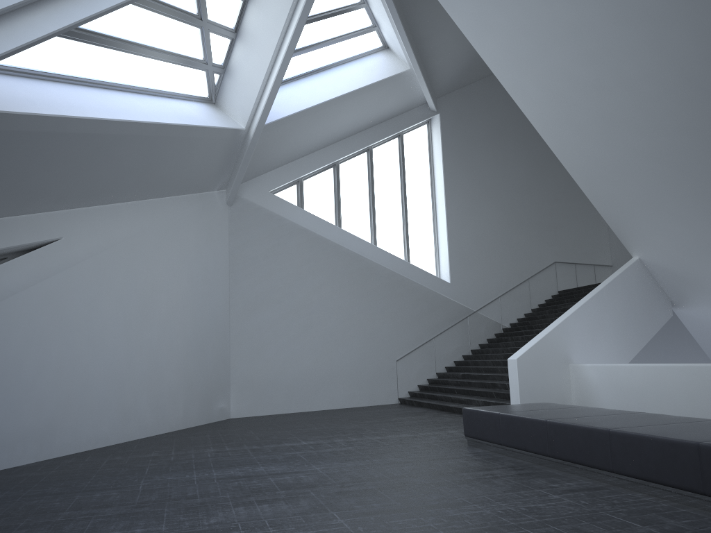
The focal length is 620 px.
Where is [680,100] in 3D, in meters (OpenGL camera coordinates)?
(5.33, 2.73, -10.11)

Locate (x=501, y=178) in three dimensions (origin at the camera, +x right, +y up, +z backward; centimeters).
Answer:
(528, 317, -2223)

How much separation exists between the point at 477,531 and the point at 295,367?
12257mm

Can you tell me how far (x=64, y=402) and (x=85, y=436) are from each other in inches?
31.8

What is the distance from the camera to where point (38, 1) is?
24.2ft

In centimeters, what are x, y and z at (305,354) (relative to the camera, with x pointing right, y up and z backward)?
(-138, -246, -1708)

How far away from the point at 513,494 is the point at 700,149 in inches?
306

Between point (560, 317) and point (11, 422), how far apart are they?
10703mm

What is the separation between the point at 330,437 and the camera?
11.1 m

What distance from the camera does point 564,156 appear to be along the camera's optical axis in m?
14.3

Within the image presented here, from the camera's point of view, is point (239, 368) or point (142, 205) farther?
point (239, 368)

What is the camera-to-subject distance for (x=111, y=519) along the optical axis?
18.9 feet

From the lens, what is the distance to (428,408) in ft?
53.6

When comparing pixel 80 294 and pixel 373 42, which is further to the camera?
pixel 373 42

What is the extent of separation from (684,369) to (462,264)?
10.7 m

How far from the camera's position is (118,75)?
11.4 metres

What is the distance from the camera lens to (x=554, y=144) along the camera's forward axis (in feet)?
46.3

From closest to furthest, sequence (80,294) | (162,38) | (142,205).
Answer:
(80,294)
(162,38)
(142,205)

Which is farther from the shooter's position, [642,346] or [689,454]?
[642,346]

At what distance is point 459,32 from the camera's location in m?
18.5

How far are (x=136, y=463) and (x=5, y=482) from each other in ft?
5.66

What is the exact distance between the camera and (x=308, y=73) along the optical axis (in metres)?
16.8

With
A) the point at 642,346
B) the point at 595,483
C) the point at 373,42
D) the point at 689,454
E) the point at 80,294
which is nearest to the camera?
the point at 689,454
